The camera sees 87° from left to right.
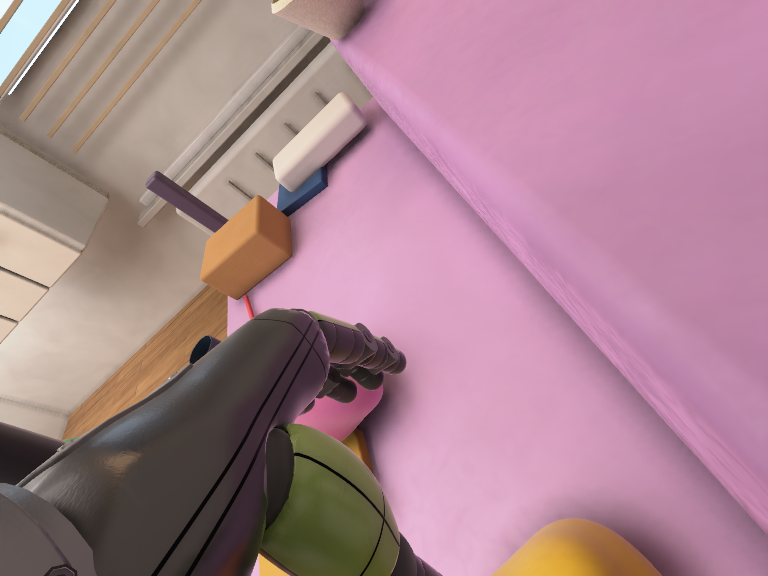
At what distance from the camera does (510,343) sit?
54.3 cm

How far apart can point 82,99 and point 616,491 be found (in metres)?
3.094

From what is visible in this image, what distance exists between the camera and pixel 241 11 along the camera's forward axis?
231.6 centimetres

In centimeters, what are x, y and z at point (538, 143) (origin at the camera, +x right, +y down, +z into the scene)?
(13.5, -12.6, 35.2)

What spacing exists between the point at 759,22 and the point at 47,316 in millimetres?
4125

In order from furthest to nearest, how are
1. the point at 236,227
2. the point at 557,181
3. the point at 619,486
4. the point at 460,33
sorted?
1. the point at 236,227
2. the point at 460,33
3. the point at 619,486
4. the point at 557,181

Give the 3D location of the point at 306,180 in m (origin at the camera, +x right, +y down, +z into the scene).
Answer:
(-0.220, -0.305, 1.148)

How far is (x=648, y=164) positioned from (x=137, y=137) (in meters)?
3.014

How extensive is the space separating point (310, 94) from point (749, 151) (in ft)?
7.889

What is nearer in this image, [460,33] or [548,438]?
[548,438]

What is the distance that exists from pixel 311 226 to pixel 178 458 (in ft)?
3.322

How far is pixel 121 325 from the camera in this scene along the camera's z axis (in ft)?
11.220

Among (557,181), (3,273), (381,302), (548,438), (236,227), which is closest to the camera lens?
(557,181)

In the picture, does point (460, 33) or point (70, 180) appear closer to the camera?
point (460, 33)

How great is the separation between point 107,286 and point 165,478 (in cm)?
375.1

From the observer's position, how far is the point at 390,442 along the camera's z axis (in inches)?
22.88

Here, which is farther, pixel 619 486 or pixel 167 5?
pixel 167 5

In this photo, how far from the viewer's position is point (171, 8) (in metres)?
2.223

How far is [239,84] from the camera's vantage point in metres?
2.543

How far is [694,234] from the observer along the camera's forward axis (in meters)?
0.237

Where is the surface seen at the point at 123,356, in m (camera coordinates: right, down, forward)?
(-2.340, 0.615, 3.631)

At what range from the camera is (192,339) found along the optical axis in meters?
3.052

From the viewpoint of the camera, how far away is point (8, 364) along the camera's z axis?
3354 millimetres
